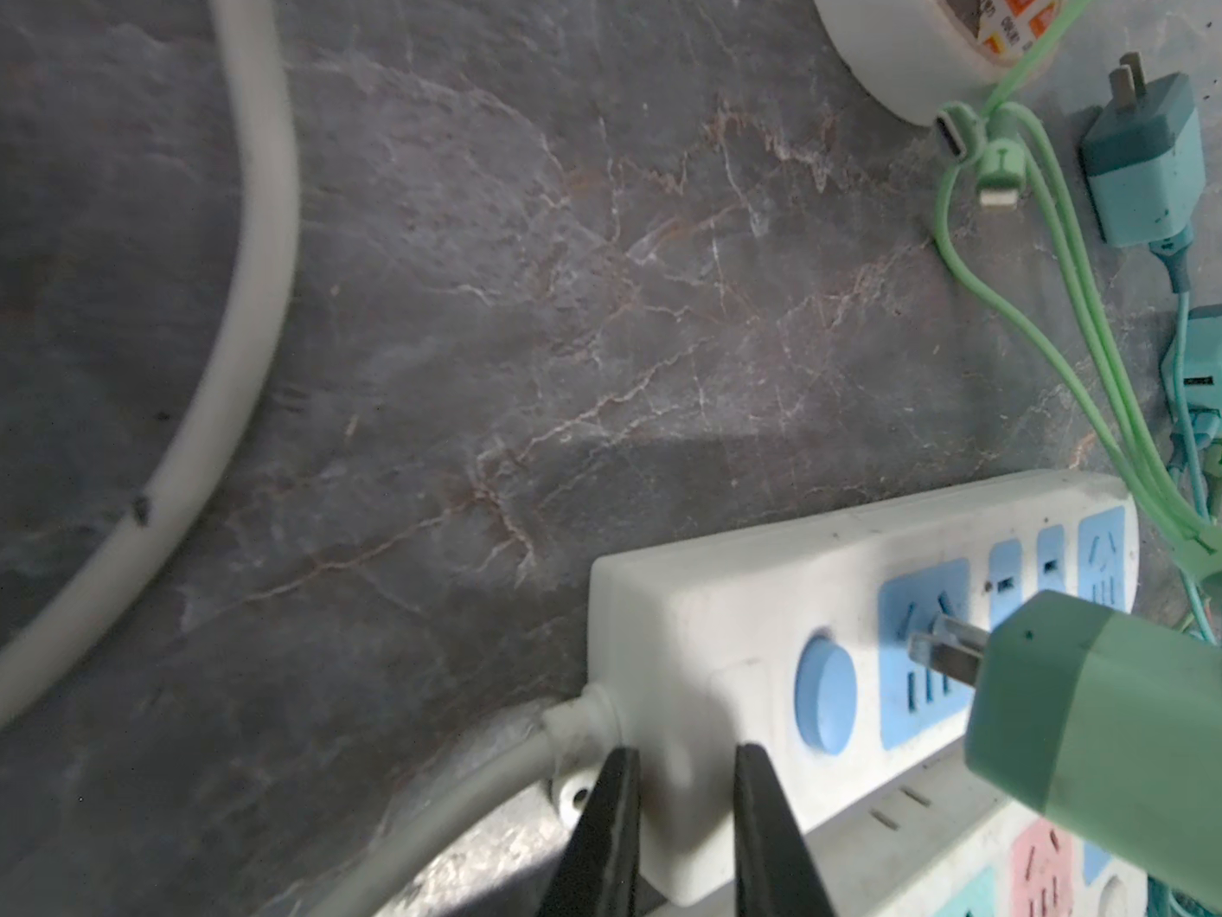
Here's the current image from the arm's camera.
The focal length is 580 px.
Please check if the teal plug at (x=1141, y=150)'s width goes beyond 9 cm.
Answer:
Nope
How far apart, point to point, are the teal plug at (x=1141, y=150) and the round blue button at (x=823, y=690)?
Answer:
22.7 cm
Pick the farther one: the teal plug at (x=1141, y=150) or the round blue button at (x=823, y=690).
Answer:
The teal plug
